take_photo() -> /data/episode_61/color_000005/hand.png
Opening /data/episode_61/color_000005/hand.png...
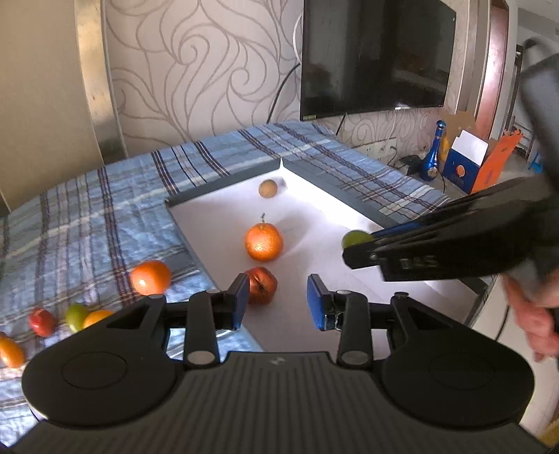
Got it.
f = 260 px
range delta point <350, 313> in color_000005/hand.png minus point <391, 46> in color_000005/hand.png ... -59.0 cm
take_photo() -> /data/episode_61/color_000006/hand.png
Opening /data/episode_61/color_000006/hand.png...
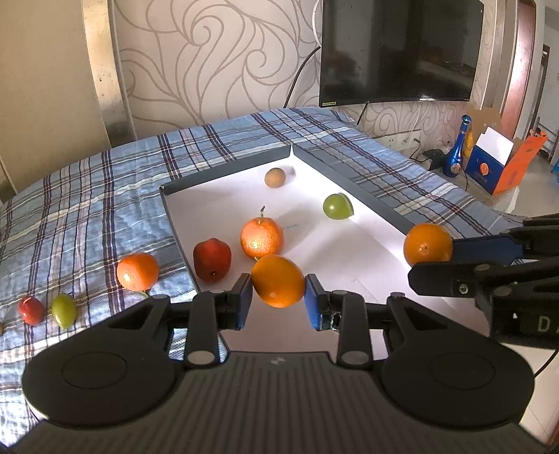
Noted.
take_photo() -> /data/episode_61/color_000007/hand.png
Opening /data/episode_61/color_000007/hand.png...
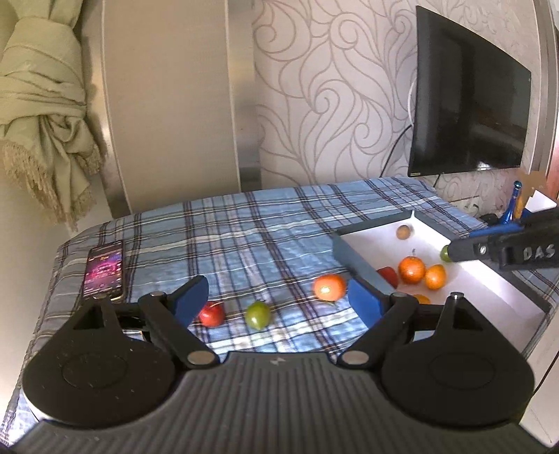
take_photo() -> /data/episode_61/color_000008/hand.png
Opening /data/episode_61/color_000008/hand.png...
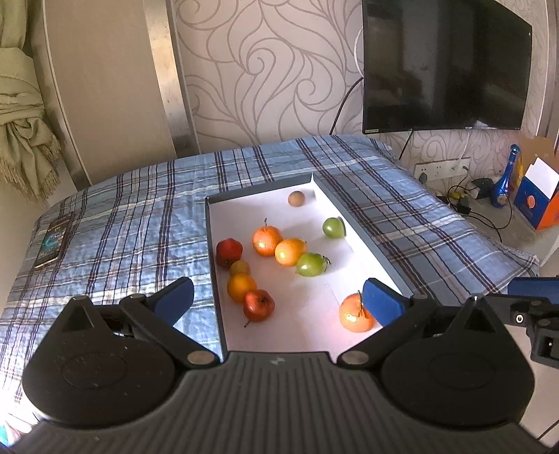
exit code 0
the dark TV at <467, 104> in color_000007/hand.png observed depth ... 65.7 cm
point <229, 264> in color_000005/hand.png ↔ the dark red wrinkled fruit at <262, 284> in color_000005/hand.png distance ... 5.7 cm
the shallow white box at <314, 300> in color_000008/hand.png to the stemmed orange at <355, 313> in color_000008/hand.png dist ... 5.7 cm
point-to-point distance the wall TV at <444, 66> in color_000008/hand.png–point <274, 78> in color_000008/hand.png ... 52.2 cm
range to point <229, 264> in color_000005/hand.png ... 25.4 cm
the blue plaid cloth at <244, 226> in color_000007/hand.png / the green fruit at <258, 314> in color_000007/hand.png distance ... 22.3 cm
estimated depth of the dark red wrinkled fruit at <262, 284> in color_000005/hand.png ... 21.1 cm
